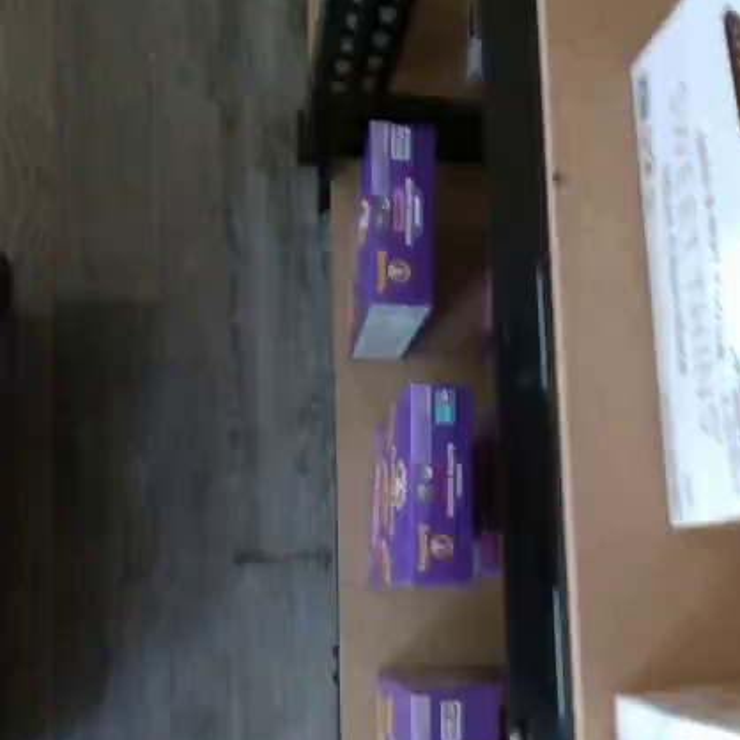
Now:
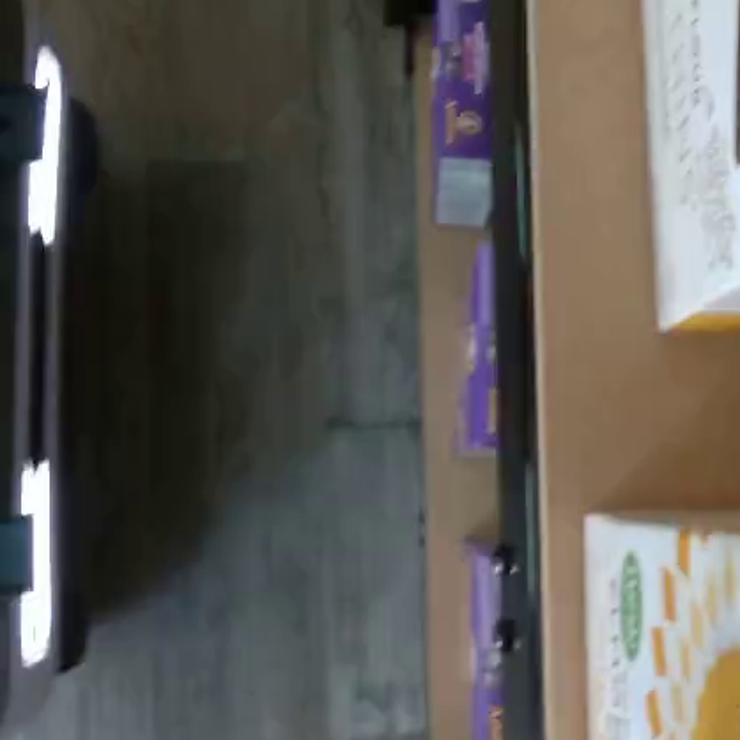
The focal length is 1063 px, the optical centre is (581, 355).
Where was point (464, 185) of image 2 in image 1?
[388, 325]
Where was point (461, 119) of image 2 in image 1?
[391, 268]
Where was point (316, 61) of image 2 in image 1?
[229, 199]
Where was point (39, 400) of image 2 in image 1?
out of view
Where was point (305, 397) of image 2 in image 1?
[214, 531]
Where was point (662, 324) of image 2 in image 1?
[677, 522]
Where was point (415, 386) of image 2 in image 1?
[326, 517]
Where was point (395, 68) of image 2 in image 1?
[309, 206]
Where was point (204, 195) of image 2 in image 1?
[113, 330]
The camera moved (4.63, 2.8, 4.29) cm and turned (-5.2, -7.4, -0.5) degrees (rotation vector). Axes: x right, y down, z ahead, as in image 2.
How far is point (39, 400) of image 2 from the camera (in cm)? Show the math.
Same point in image 1: out of view, so can't triangulate
Depth by eye ≈ 64.3 cm
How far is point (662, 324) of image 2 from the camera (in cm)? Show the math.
Same point in image 1: (677, 522)
Lens distortion: small
Corrected for the turn = (677, 522) rotated by (5.2, 7.4, 0.5) degrees = (815, 428)
Shift in x = 815 - 662 = 153 px
Pixels from centre = 815 - 581 = 234 px
Depth = (focal length × move right - pixels from centre × move ahead) / shift = (1063 × 4.63 - 234 × 4.29) / 153 = (4921.69 - 1003.86) / 153 = 3917.83 / 153 = 25.6 cm
